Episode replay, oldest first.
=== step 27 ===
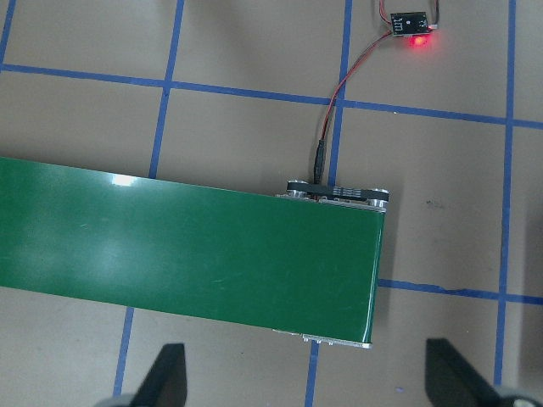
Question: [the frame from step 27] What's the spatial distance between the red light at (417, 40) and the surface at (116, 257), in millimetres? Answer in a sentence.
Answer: My estimate is 484mm.

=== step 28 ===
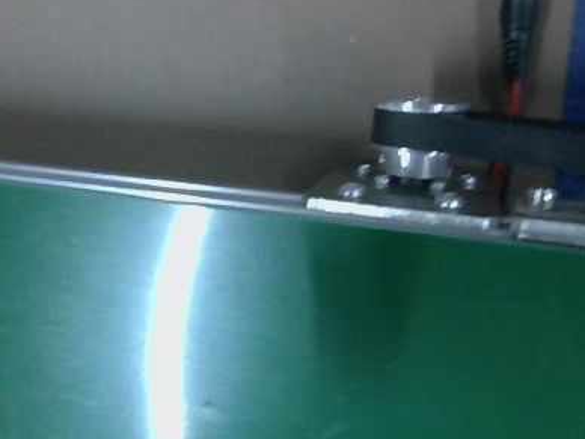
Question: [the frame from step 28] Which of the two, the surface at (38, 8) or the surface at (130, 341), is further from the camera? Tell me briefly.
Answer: Farther: the surface at (38, 8)

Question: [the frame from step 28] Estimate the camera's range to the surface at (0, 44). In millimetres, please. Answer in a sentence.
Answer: Its depth is about 265mm.

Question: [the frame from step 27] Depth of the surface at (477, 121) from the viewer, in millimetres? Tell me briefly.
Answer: Close to 534mm.

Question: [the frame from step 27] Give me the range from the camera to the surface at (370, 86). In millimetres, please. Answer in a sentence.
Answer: I'd estimate 539mm.

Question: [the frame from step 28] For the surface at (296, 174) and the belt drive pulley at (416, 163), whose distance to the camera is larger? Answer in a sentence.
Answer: The surface at (296, 174) is the farther one.

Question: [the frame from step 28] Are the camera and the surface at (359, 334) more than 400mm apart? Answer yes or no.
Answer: no

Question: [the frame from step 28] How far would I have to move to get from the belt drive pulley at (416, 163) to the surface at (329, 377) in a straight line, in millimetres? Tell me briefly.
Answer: Somewhere around 62mm.

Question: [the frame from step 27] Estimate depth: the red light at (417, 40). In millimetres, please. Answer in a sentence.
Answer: That's 541mm.

